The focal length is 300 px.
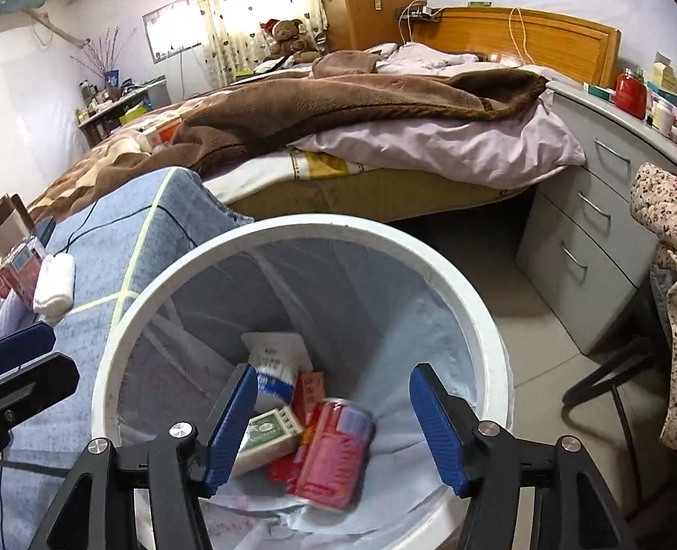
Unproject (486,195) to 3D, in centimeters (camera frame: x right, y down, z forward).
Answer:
(35.1, -19.4, 64.0)

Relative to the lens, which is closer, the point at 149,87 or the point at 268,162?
the point at 268,162

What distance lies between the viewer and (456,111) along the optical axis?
0.533 m

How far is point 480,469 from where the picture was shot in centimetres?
5.8

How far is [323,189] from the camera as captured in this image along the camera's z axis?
1.938ft

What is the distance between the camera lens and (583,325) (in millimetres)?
571

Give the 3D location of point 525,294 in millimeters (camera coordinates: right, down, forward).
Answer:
(540, 46, 751)

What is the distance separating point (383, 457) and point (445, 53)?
1618mm

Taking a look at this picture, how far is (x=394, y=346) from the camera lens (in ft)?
0.730

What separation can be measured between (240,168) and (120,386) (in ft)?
1.807

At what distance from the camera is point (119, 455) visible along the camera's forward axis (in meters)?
0.056

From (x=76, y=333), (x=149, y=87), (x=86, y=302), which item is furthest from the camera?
(x=149, y=87)

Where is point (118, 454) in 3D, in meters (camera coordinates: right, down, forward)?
(-0.061, 0.049, 0.056)

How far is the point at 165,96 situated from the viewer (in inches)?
76.18

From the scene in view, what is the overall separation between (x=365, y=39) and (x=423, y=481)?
2080 mm

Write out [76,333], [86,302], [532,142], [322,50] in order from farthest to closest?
[322,50] > [532,142] > [86,302] > [76,333]

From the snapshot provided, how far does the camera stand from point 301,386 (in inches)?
9.80

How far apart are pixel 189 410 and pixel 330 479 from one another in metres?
0.120

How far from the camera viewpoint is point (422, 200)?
0.638m

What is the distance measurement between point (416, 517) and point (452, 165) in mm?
589

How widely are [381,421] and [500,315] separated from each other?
63.8 cm

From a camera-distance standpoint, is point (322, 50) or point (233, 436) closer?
point (233, 436)

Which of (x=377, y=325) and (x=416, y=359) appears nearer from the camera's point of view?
(x=416, y=359)
